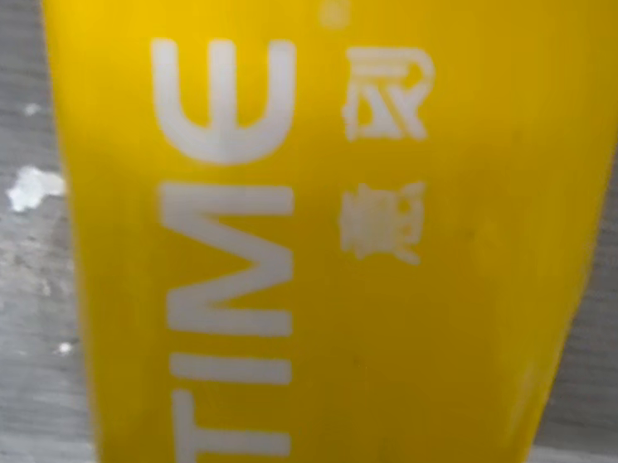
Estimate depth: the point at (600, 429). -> 10.7 centimetres
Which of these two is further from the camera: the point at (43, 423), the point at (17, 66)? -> the point at (43, 423)
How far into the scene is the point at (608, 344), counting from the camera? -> 10.1 centimetres
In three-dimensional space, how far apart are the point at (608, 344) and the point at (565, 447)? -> 2.2 centimetres
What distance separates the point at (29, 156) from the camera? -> 9.1 centimetres
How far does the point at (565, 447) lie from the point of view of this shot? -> 10.9 centimetres
